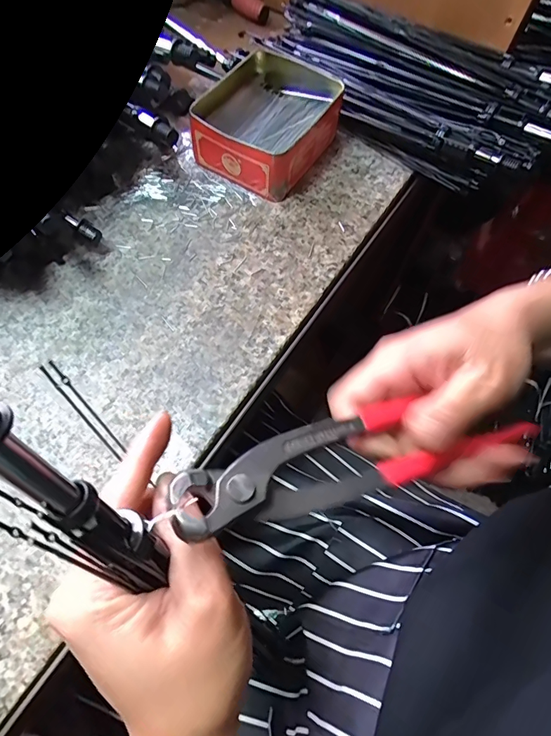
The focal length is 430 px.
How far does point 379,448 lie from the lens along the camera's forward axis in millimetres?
203

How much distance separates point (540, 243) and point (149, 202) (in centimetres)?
111.8

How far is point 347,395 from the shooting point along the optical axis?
0.684 feet

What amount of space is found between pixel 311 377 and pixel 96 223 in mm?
724

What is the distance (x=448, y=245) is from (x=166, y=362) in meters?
1.207

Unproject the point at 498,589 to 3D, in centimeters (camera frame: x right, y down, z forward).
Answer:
(12.7, 12.7, 24.4)

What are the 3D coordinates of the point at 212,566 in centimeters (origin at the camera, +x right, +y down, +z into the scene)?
(-2.4, 7.6, 16.3)

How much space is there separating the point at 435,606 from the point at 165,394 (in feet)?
0.747

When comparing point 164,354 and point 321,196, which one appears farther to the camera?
point 321,196

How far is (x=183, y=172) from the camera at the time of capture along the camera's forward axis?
0.393m

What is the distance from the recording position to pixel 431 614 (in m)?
0.273

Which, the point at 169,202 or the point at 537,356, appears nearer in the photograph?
the point at 537,356

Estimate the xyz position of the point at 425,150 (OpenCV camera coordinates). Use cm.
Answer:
(13.4, -19.4, 38.0)

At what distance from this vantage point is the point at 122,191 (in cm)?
38.0

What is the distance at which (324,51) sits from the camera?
1.404ft

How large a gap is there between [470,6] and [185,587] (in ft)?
1.922

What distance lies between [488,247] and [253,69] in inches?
40.93

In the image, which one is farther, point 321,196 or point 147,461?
point 321,196

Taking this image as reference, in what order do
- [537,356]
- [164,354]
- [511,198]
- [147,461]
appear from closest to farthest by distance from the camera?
1. [147,461]
2. [537,356]
3. [164,354]
4. [511,198]

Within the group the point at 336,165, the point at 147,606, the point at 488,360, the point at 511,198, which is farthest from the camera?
the point at 511,198

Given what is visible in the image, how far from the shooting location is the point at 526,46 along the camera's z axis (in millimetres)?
444

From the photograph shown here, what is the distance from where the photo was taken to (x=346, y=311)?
0.974 meters

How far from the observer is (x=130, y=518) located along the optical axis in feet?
0.492
